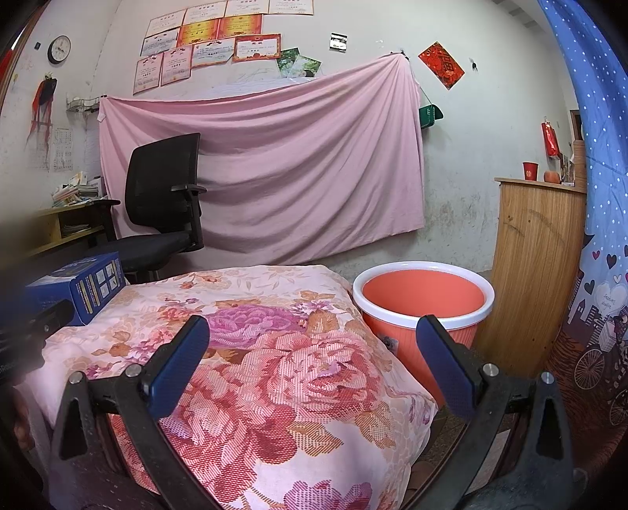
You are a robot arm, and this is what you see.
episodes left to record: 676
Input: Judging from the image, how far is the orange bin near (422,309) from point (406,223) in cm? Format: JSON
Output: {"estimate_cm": 86}
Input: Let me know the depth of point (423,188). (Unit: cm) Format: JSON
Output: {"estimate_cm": 120}
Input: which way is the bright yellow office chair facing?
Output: the office chair is black, not yellow
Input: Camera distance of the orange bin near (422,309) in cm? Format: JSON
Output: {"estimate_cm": 50}
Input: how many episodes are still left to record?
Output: there are 676 episodes left to record.
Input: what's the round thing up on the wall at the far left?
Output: a clock
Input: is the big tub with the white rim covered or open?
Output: it's open, with no lid on top.
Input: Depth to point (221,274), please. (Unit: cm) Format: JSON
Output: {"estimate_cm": 48}
